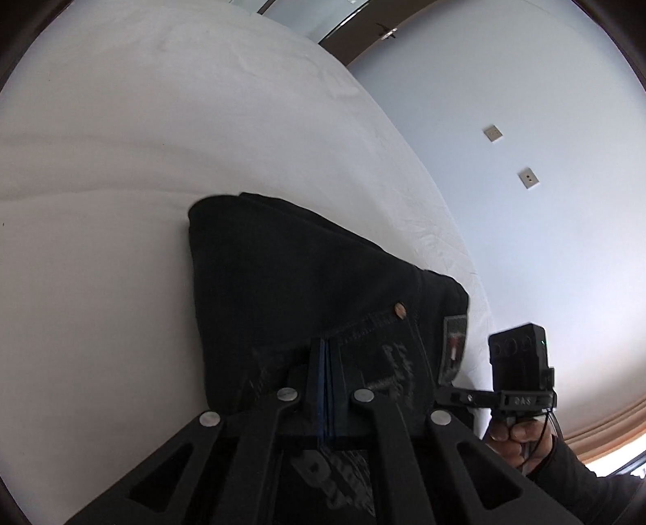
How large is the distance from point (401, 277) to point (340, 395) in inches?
4.55

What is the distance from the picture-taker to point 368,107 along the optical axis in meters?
0.544

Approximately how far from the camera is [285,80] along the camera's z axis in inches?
11.94

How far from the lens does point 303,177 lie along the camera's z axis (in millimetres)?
218

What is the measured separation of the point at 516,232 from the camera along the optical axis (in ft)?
3.369

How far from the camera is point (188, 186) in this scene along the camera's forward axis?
0.466 ft

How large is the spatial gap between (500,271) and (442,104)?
1.112 meters

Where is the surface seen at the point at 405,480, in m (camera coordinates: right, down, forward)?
(0.019, 0.048, 0.037)

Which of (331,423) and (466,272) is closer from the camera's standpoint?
(331,423)

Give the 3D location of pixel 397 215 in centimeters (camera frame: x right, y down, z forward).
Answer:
(9.3, -5.9, 30.2)

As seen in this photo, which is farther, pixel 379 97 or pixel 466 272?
pixel 379 97

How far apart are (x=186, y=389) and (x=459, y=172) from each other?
61.12 inches

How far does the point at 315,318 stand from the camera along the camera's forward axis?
0.129m

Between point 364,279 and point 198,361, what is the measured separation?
109mm

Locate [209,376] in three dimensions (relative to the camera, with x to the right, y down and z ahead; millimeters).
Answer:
(-51, 50, 96)

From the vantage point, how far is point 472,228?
1207 mm

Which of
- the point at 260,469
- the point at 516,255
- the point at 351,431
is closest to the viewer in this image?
the point at 260,469

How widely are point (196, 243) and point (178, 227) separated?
0.075 feet

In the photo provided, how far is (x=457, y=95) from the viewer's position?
1191 mm

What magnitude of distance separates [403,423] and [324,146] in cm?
27.9

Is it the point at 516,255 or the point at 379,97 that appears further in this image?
the point at 379,97

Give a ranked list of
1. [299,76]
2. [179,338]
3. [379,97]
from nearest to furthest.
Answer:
[179,338] → [299,76] → [379,97]

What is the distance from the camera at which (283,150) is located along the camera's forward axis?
215 mm
